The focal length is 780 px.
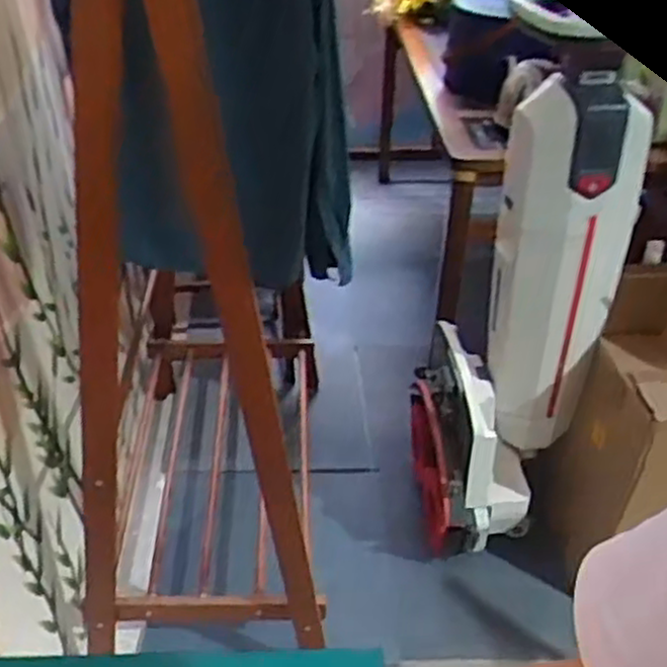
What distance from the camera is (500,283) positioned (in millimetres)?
1590

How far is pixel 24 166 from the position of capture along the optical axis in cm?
122.3

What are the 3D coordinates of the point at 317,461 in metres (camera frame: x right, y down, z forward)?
(-0.041, 0.321, 1.967)

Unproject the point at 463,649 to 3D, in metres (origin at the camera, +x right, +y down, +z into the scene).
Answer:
(0.259, 0.631, 1.563)

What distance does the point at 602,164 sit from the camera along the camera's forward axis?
4.317 ft

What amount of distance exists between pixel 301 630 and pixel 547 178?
34.68 inches

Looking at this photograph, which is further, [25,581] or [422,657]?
[422,657]

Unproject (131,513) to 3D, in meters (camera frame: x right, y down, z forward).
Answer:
(-0.461, 0.411, 1.769)

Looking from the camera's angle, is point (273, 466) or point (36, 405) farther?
point (36, 405)

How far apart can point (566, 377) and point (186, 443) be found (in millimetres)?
1065

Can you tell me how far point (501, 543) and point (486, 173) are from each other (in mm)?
820

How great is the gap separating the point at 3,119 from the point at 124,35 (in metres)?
0.418

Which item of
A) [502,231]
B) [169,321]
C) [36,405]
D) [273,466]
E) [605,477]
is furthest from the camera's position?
[169,321]

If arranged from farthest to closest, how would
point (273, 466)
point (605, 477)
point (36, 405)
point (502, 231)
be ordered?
point (605, 477), point (502, 231), point (36, 405), point (273, 466)

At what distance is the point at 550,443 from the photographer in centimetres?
169.0

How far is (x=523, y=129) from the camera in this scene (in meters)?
1.421

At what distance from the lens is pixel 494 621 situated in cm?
163.6

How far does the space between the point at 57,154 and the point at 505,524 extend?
3.810 ft

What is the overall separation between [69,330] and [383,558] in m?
0.862

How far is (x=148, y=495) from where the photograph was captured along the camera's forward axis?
5.915 ft

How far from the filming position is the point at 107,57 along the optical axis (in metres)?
0.862

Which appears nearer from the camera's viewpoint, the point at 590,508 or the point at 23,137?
the point at 23,137

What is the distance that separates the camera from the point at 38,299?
1.264 meters
